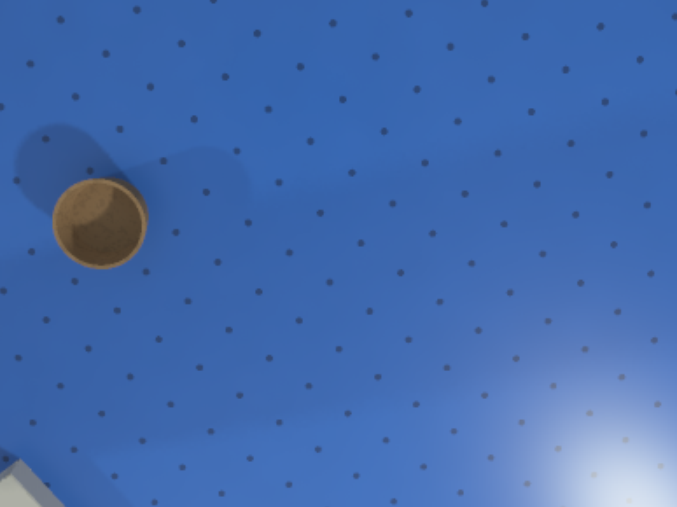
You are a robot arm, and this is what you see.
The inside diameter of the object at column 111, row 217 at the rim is 1.1 inches.
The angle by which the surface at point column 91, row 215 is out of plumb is 90 deg.
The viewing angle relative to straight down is 15 deg.
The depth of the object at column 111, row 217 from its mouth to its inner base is 0.4 inches.
